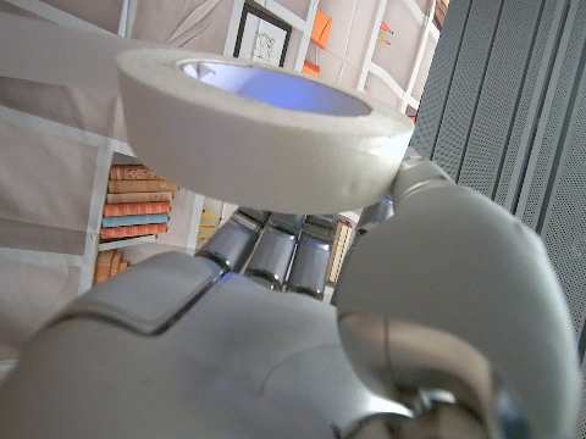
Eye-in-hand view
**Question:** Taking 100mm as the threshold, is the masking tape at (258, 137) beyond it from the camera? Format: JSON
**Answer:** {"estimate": false}

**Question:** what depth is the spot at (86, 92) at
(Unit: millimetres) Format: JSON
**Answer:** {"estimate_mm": 468}

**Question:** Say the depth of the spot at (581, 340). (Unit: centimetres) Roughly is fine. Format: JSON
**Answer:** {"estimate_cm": 81}

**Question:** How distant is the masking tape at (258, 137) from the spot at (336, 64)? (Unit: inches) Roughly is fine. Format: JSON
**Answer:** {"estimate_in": 25}

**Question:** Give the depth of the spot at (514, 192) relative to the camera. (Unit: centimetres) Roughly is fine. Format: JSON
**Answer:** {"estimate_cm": 106}

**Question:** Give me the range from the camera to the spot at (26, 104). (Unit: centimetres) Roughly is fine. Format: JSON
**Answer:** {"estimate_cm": 45}

